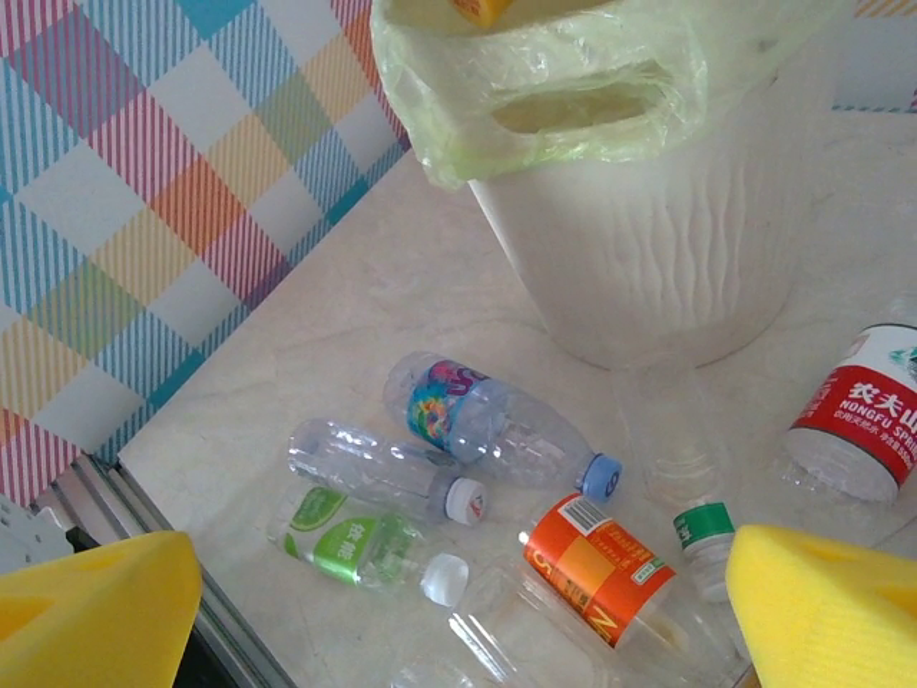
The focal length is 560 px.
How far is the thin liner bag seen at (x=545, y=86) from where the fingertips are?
21cm
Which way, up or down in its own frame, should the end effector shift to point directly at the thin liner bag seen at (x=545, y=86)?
up
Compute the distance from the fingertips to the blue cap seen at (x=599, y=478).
30cm
